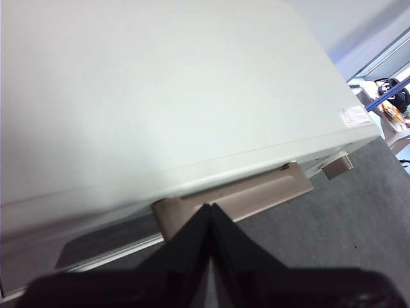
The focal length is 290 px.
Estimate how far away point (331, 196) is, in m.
0.556
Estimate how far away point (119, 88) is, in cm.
17.8
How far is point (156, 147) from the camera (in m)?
0.169
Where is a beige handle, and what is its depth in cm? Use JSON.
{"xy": [243, 195], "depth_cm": 20.1}
